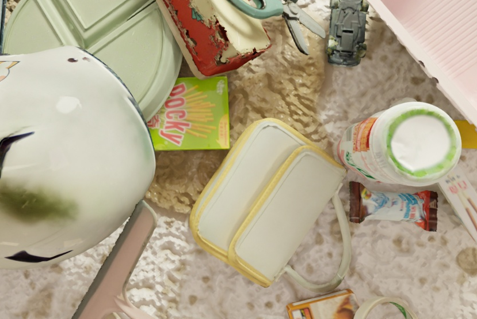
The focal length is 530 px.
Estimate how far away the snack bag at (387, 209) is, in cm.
57.3
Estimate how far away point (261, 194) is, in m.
0.547
